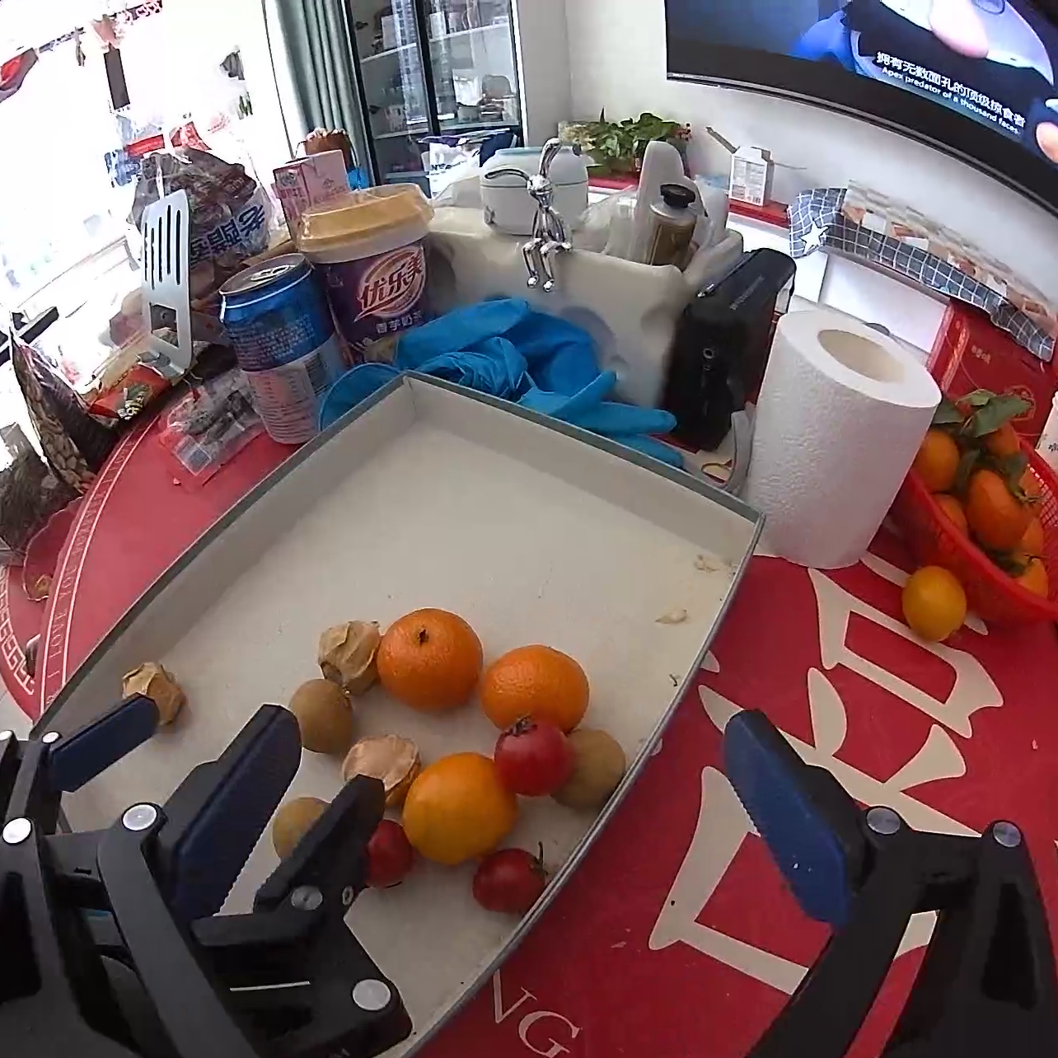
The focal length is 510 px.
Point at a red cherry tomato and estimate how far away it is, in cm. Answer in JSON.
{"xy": [533, 756], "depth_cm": 13.6}
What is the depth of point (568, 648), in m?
0.201
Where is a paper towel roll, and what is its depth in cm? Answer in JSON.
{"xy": [844, 410], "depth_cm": 15.3}
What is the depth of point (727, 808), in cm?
15.6
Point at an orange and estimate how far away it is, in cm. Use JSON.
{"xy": [533, 682], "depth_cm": 15.7}
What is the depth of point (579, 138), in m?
1.377
